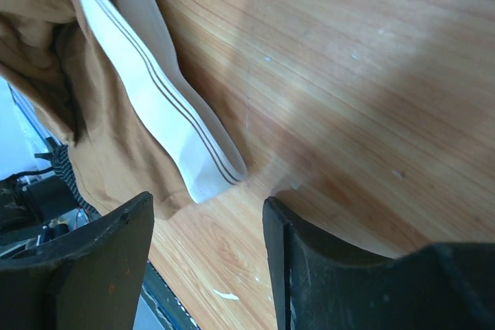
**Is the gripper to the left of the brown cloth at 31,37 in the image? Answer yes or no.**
no

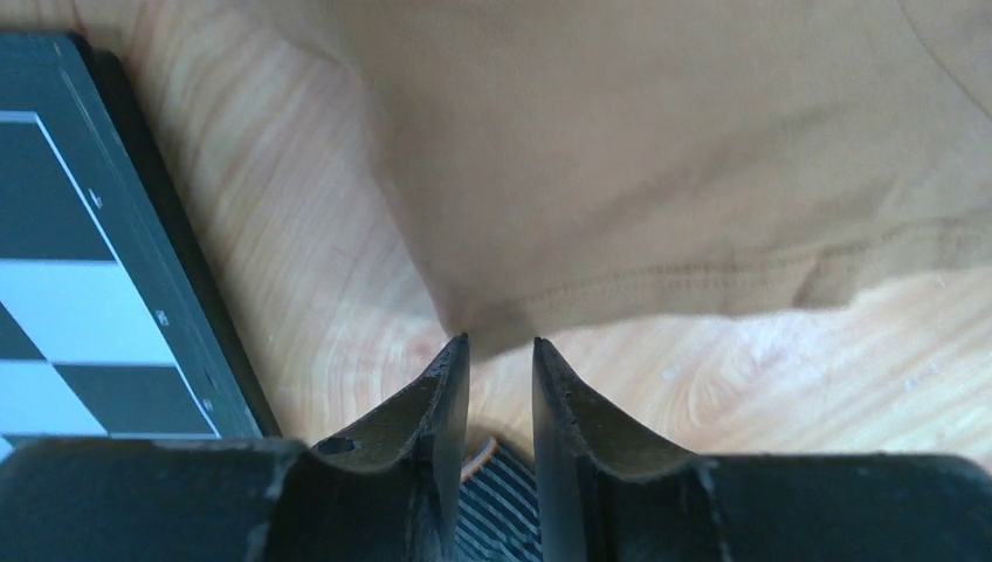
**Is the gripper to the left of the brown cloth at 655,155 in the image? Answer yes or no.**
yes

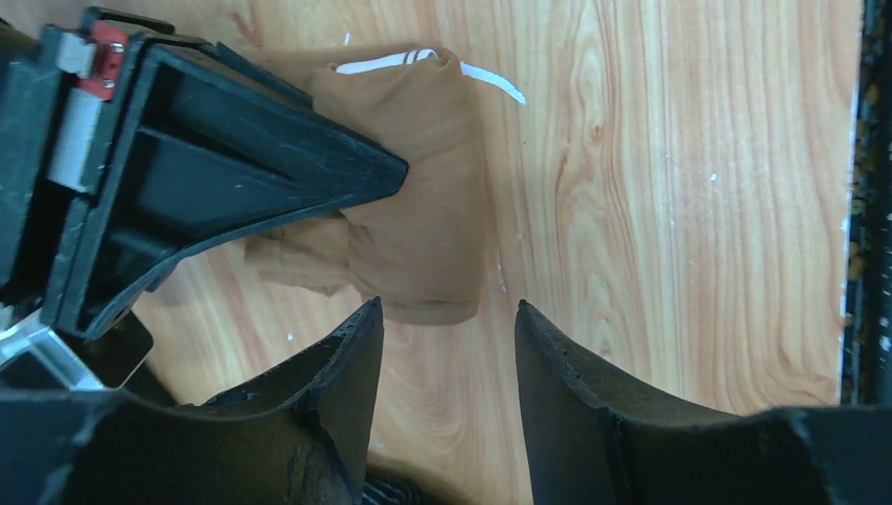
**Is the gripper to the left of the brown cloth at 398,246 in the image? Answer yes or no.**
no

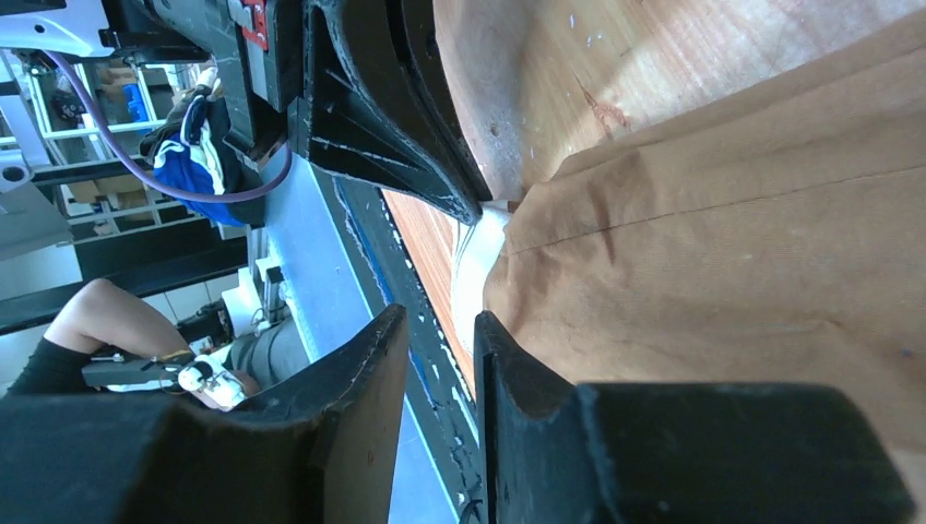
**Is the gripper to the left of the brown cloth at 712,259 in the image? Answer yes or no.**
yes

